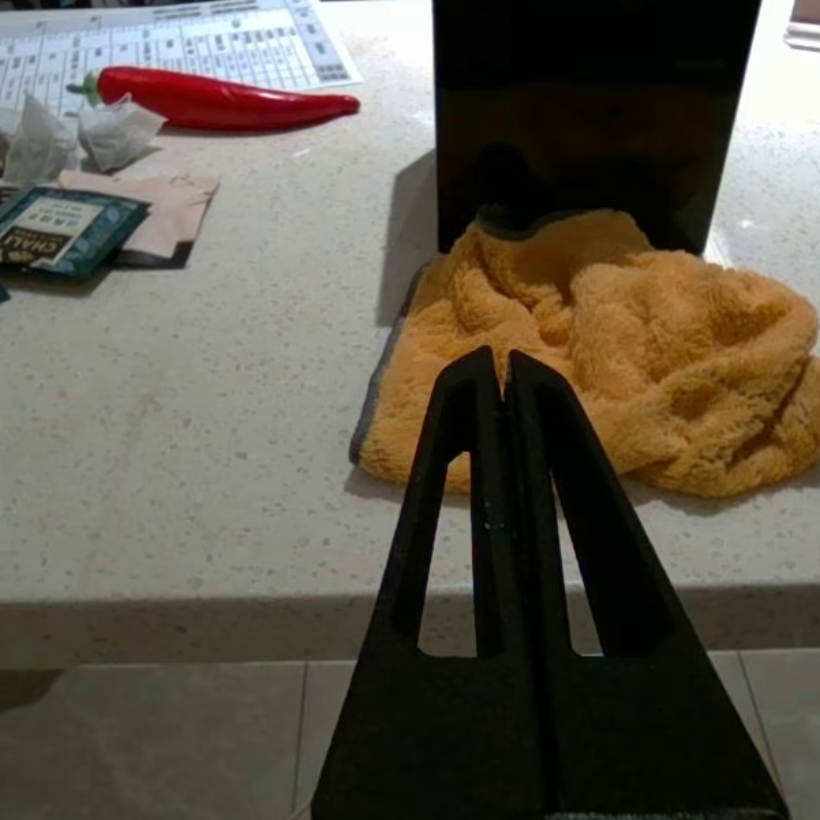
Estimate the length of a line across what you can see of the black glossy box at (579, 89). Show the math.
Physical size: about 13.2 cm
Opposite edges: (437, 89), (740, 89)
Size in pixels = 740 - 437 = 303 px
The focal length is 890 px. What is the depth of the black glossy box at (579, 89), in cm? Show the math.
Distance = focal length * physical size / size in pixels = 890 * 13.2 / 303 = 38.8 cm
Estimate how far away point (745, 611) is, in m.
0.297
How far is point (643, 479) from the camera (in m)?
0.320
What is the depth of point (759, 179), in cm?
50.4
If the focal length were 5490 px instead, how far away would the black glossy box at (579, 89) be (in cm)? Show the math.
Distance = focal length * physical size / size in pixels = 5490 * 13.2 / 303 = 239.2 cm
